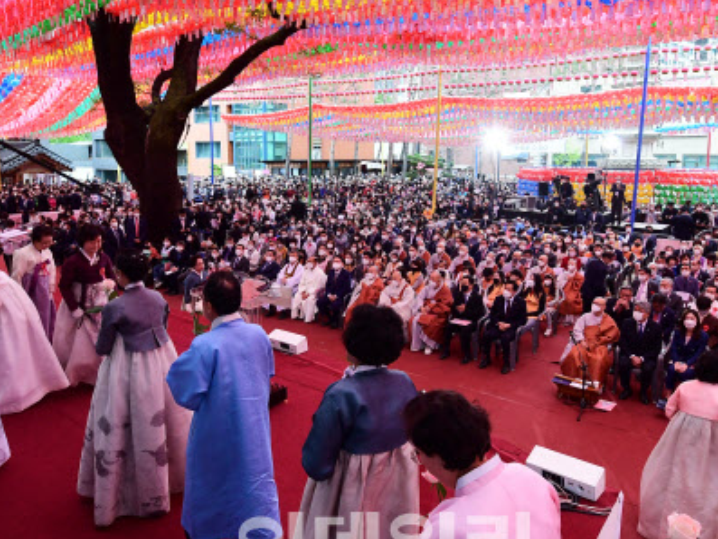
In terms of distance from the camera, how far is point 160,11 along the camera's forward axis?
8.09 meters

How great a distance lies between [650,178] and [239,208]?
15293 millimetres

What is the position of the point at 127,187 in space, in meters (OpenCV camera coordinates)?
(-11.19, -4.05, 29.56)

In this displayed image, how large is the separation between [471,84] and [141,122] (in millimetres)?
9978

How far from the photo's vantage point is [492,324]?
23.7ft

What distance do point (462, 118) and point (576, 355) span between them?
1620 centimetres

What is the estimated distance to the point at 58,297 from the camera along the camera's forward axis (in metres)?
9.33

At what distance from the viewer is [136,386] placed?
3.47 meters

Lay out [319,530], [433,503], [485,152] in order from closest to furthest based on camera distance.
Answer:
[319,530] → [433,503] → [485,152]

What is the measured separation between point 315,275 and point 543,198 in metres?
15.0

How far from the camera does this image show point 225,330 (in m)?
2.87

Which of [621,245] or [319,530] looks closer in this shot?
[319,530]

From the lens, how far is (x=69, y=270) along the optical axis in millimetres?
4973

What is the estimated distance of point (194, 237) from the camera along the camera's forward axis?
39.1ft

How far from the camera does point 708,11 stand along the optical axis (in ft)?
24.0

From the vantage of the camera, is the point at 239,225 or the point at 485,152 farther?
the point at 485,152

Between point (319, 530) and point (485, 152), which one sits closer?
point (319, 530)

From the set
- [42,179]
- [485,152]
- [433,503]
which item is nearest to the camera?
[433,503]

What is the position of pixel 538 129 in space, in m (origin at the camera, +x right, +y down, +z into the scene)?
(6.13, -4.80, 20.10)

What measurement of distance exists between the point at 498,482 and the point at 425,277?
25.0ft

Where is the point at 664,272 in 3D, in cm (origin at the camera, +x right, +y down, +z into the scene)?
(484, 3, 938)

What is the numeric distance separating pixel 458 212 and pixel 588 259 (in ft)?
34.3

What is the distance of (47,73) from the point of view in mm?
14952
